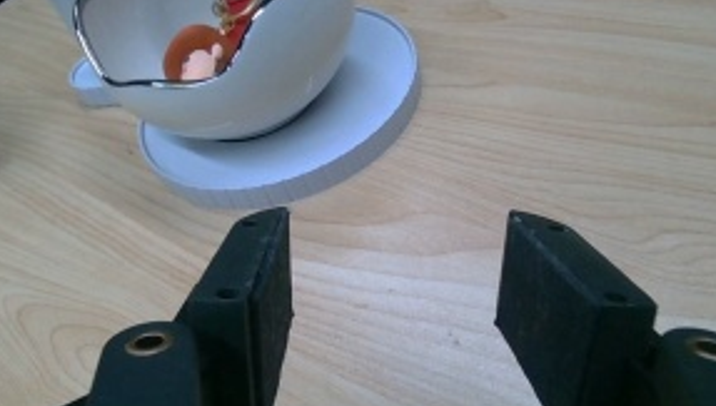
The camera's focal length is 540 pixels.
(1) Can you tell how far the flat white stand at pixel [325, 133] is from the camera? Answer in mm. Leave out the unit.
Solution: 280
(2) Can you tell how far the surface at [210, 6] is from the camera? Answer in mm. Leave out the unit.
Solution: 330
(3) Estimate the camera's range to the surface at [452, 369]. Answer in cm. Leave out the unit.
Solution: 19.7
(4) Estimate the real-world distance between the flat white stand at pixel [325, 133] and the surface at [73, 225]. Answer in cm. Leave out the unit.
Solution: 15.2
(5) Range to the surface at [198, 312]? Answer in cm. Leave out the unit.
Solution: 7.4
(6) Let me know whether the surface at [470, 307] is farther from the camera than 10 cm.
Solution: yes
